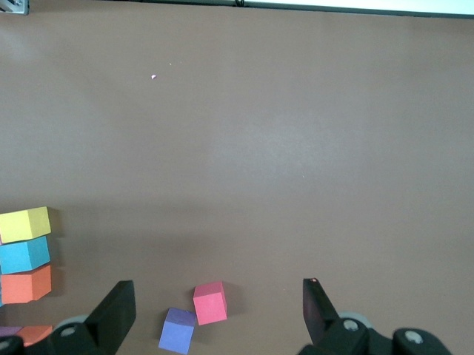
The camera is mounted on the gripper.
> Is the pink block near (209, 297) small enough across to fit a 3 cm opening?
No
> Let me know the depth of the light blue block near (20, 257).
57.1 cm.
